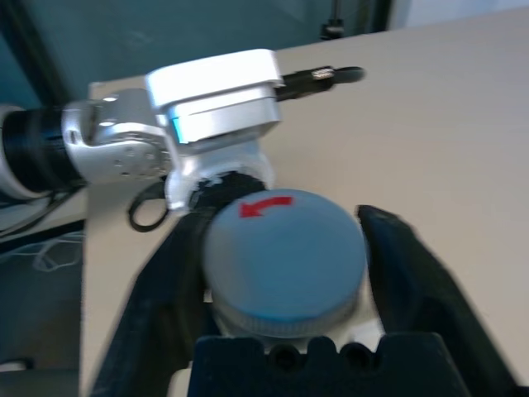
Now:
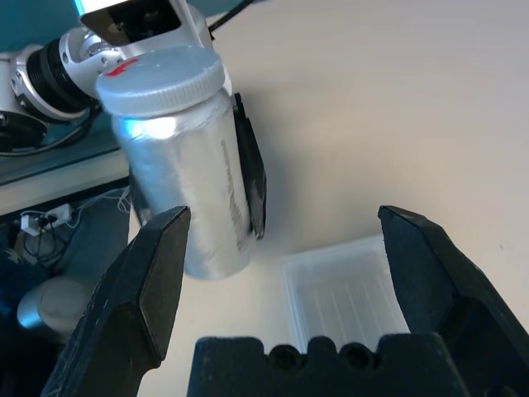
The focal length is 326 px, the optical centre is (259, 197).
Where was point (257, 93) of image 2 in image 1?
hidden
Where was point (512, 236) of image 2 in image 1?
[511, 316]
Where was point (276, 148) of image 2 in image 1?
hidden
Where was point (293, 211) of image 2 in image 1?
hidden
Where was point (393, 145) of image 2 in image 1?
hidden
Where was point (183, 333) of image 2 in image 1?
out of view
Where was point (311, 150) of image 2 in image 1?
hidden
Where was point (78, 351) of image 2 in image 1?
on the gripper
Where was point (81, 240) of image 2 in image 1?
out of view
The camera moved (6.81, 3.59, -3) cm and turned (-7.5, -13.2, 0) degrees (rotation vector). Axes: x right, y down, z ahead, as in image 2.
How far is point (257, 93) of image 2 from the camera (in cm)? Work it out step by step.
In image 1: hidden, so can't triangulate
Depth by eye ~ 45.3 cm
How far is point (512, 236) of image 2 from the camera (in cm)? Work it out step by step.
In image 1: (511, 316)
Lens distortion: small
With the camera's turn undone = (511, 316) rotated by (7.5, 13.2, 0) degrees = (643, 292)
Parallax in x = 643 - 512 = 131 px
Pixels from centre = 643 - 259 = 384 px
Depth = (focal length * move right - pixels from centre * move ahead) / parallax = (326 * 6.81 - 384 * (-3)) / 131 = (2220.06 - (-1152)) / 131 = 3372.06 / 131 = 25.7 cm
